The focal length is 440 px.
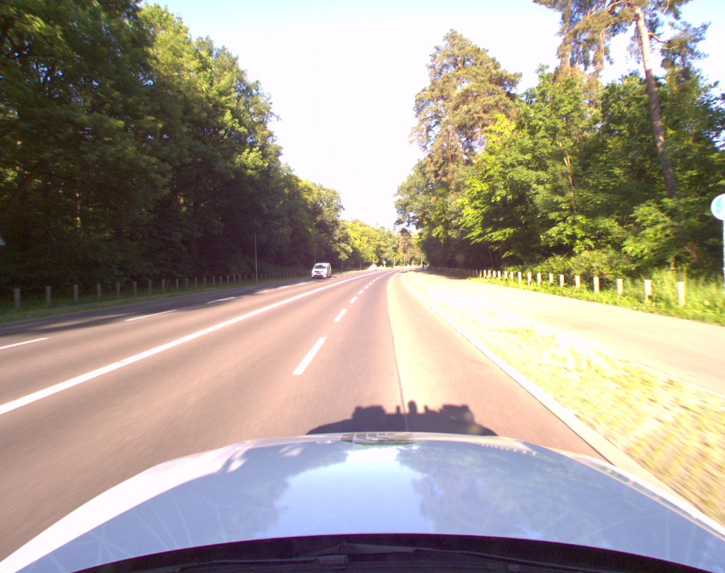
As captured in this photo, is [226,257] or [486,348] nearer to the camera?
[486,348]

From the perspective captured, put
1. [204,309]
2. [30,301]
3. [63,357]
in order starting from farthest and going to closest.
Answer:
[30,301] > [204,309] > [63,357]

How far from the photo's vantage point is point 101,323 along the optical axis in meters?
12.1

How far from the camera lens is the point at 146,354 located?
7834mm

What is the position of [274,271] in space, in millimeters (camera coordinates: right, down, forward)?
(-11698, -2067, 58808)

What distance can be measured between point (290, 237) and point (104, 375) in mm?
69345

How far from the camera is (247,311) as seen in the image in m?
14.9

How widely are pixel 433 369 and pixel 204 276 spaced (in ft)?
126

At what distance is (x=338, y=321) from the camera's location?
39.4 ft

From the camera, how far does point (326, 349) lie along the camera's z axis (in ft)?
26.8

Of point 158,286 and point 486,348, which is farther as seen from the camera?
point 158,286

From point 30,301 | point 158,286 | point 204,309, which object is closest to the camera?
point 204,309

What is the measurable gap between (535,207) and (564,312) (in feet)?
45.8

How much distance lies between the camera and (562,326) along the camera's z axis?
10.2 meters

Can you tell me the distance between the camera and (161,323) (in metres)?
11.9

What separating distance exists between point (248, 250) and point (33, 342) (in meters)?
53.9

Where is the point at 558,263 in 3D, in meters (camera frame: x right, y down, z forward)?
(10.09, -1.20, 22.63)

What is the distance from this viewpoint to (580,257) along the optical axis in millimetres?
19855

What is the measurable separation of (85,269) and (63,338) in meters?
18.4

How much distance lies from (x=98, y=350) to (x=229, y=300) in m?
10.9

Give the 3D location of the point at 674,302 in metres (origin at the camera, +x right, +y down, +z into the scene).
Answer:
(8.51, 0.43, 11.96)

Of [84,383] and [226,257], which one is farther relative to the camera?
[226,257]

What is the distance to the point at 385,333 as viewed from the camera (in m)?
9.85
